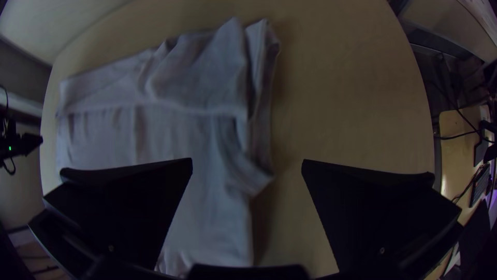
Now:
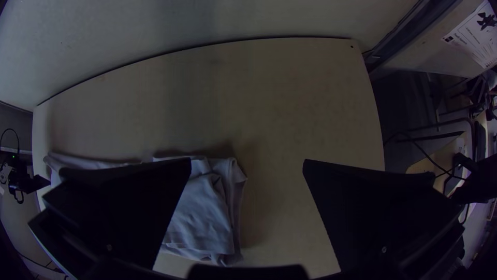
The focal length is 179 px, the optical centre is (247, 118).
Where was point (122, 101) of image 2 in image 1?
[156, 10]
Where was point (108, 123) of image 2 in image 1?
[137, 29]
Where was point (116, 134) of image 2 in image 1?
[143, 34]
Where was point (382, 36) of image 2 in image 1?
out of view
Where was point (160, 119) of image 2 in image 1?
[193, 12]
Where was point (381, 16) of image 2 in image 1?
out of view
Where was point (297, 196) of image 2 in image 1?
[339, 76]
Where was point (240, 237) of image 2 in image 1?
[271, 128]
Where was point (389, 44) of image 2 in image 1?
out of view
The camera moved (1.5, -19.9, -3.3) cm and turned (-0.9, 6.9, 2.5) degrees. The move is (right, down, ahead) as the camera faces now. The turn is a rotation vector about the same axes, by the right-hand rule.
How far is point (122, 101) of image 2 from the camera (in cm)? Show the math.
Match in image 1: (156, 10)
Lens distortion: too large to triangulate
Depth by eye ≈ 30.5 cm
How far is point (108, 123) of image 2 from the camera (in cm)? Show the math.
Match in image 1: (137, 29)
Lens distortion: too large to triangulate
Depth by eye ≈ 29.8 cm
